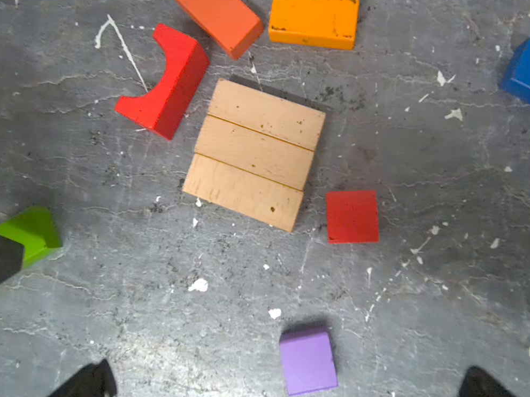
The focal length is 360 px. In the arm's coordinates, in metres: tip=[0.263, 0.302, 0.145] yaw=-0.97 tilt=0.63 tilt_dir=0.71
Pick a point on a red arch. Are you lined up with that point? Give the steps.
Red arch: pixel (170, 83)
Where the gripper would land if lowered vertically: (297, 298)
Offset right in the picture ~ -0.075 m
Offset up in the picture ~ 0.126 m
Picture right, in the arm's axes = (cos(yaw), sin(yaw)) = (cos(-0.97), sin(-0.97)) = (0.565, -0.825)
Picture up, in the arm's axes = (-sin(yaw), cos(yaw)) = (0.825, 0.565)
Move = offset right * picture right + offset up * picture up = -0.075 * (0.565, -0.825) + 0.126 * (0.825, 0.565) = (0.062, 0.133) m
Goal = tip + move = (0.263, 0.302) + (0.062, 0.133) = (0.325, 0.435) m
Length of the move = sqrt(0.062**2 + 0.133**2) = 0.147 m
Lined up (within 0.02 m)? 0.147 >= 0.02, so no
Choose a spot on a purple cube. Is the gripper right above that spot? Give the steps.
Purple cube: pixel (307, 361)
Where the gripper would land if lowered vertically: (297, 298)
Offset right in the picture ~ 0.007 m
Offset up in the picture ~ -0.031 m
Picture right, in the arm's axes = (cos(yaw), sin(yaw)) = (cos(-0.97), sin(-0.97)) = (0.565, -0.825)
Picture up, in the arm's axes = (-sin(yaw), cos(yaw)) = (0.825, 0.565)
Move = offset right * picture right + offset up * picture up = 0.007 * (0.565, -0.825) + (-0.031) * (0.825, 0.565) = (-0.022, -0.023) m
Goal = tip + move = (0.263, 0.302) + (-0.022, -0.023) = (0.241, 0.279) m
Length of the move = sqrt((-0.022)**2 + (-0.023)**2) = 0.032 m
Lined up (within 0.02 m)? 0.032 >= 0.02, so no
